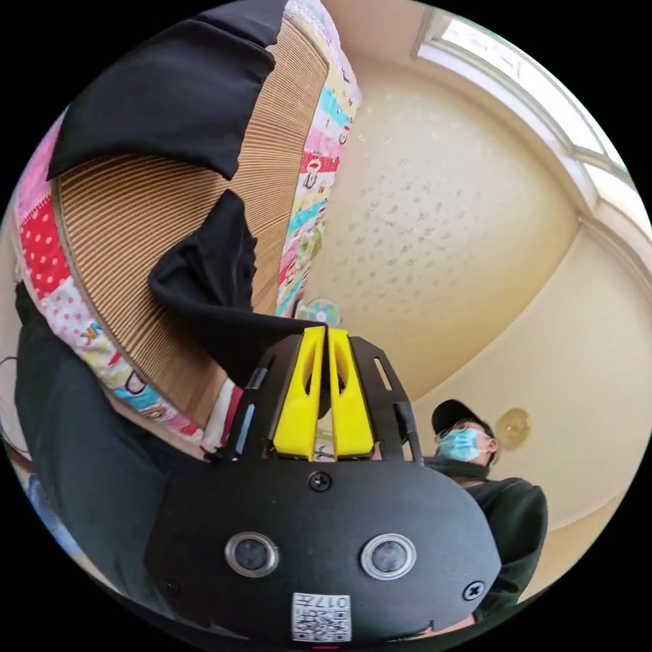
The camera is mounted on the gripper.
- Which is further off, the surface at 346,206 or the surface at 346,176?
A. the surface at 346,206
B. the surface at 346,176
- A. the surface at 346,206
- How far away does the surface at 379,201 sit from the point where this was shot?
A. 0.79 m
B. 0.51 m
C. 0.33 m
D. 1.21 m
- D. 1.21 m
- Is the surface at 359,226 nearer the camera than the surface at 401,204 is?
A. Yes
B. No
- B. No
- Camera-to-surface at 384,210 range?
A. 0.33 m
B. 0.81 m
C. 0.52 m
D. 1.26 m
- D. 1.26 m
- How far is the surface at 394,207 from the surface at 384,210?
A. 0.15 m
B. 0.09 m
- B. 0.09 m
